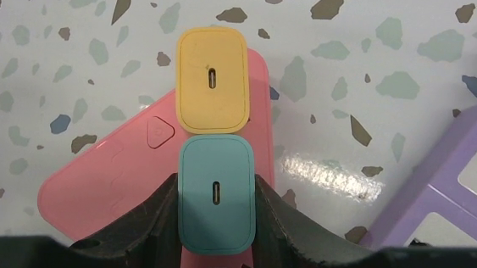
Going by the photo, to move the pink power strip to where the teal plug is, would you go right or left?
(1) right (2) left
(1)
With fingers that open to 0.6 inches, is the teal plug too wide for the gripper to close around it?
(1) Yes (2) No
(1)
